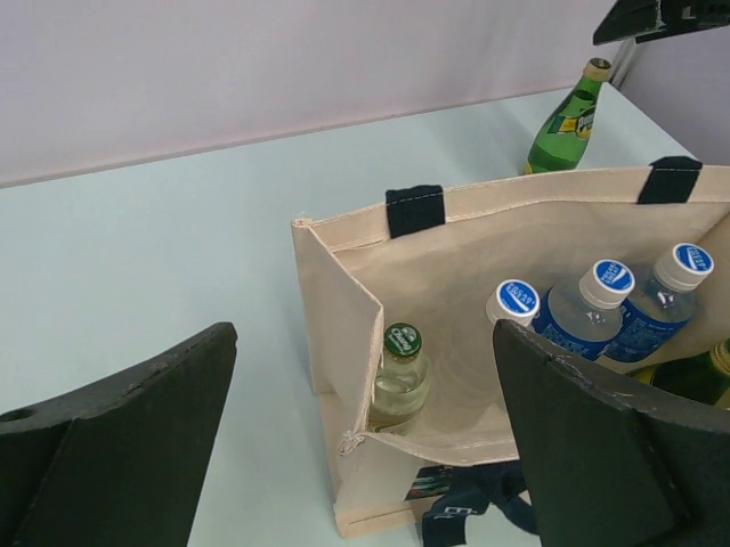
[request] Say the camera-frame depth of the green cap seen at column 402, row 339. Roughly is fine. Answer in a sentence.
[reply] It's 31 cm away.
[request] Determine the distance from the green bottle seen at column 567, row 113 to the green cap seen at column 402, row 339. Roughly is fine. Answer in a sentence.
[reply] I get 43 cm.
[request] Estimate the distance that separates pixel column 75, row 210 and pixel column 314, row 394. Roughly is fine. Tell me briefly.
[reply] Roughly 40 cm in a straight line.
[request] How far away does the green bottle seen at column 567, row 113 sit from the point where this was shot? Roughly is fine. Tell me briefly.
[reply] Estimated at 57 cm.
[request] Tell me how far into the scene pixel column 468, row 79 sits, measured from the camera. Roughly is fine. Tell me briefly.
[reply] Roughly 76 cm.
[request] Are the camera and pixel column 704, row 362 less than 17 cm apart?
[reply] no
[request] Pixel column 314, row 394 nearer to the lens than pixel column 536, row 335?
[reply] no
